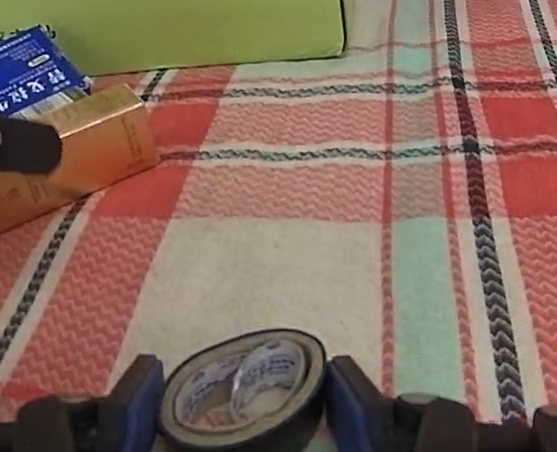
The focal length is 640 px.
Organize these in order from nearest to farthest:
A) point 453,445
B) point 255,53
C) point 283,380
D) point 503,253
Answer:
1. point 453,445
2. point 283,380
3. point 503,253
4. point 255,53

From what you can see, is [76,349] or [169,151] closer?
[76,349]

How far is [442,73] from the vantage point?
0.29 m

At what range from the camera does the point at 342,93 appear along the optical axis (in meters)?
0.29

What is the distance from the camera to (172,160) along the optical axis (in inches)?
10.46

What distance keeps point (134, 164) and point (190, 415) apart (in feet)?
0.50

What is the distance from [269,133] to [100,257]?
0.305 ft

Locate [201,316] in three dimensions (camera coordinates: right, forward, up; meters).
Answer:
(-0.024, 0.196, -0.028)

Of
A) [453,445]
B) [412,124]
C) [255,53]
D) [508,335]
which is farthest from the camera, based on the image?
[255,53]

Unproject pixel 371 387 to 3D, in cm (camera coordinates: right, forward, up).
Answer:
(1.8, 11.8, -3.0)

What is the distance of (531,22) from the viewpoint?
0.32 meters

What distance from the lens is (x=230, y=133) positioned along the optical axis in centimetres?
27.6

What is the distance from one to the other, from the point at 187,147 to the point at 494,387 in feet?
0.54

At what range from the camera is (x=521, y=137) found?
0.806 ft

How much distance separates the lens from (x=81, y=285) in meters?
0.21

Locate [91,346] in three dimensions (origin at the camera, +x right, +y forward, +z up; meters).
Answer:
(-0.057, 0.190, -0.037)

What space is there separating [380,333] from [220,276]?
56 millimetres

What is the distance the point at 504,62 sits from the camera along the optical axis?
294mm

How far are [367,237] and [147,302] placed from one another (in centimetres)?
7.6

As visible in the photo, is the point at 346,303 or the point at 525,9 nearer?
the point at 346,303

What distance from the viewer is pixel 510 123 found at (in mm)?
256

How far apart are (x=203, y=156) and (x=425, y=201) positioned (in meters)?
0.09

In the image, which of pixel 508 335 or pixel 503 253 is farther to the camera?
pixel 503 253
